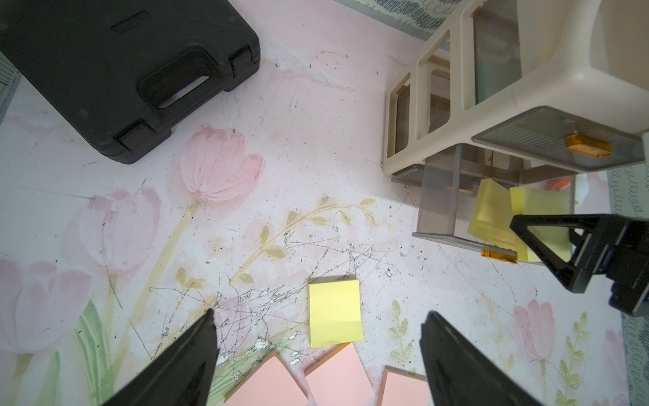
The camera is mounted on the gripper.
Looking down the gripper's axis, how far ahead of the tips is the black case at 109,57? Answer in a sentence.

In the gripper's forward direction, the gap from the tips to the black case at 109,57 measures 22.7cm.

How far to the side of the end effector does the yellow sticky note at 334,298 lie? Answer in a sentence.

The horizontal offset in the image from the tool tip to the yellow sticky note at 334,298 is 2.1cm right.

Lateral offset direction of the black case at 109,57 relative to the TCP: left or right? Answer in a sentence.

The side of the gripper that the black case at 109,57 is on is the left.

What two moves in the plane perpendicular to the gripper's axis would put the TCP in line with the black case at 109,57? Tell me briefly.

It's 23.2cm left and 10.5cm up in the gripper's frame.

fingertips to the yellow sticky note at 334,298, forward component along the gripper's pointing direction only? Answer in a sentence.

The remaining forward travel before the fingers are even with the yellow sticky note at 334,298 is 17.0cm.

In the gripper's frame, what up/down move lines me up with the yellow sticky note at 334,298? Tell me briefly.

You'd move 18.1cm down.

